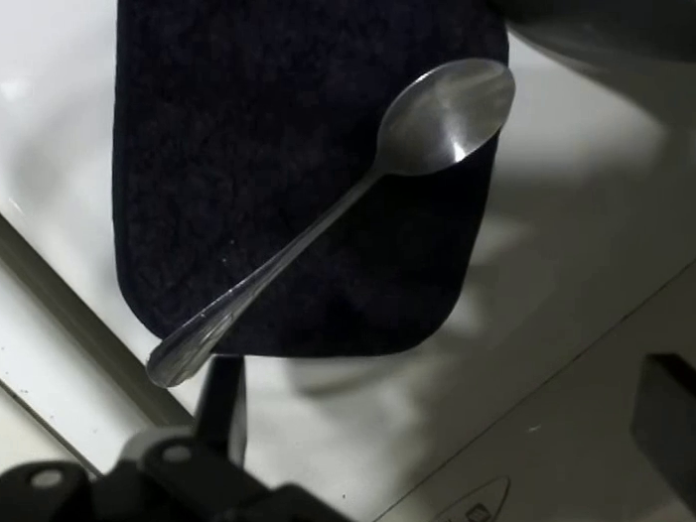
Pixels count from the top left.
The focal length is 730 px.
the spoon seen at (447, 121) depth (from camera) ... 0.283 metres
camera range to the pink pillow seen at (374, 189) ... no pink pillow in view
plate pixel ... not in the image
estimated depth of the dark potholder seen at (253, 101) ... 0.261 metres
